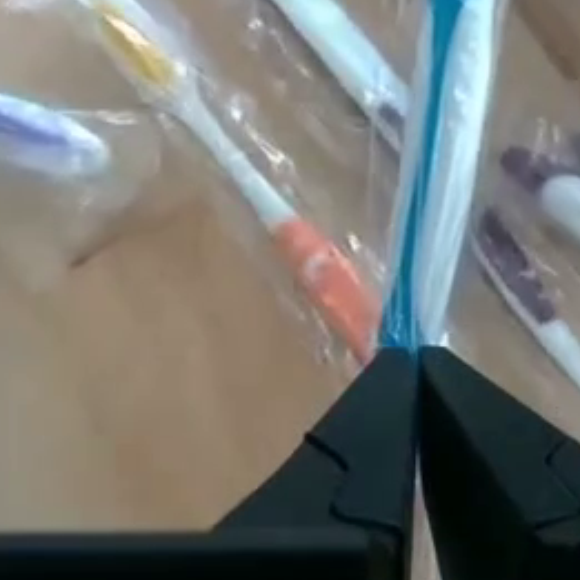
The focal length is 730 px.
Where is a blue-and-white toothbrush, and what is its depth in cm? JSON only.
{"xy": [456, 56], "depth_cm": 11.8}
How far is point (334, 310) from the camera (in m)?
0.16
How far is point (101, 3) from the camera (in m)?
0.16
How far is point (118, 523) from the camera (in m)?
0.15
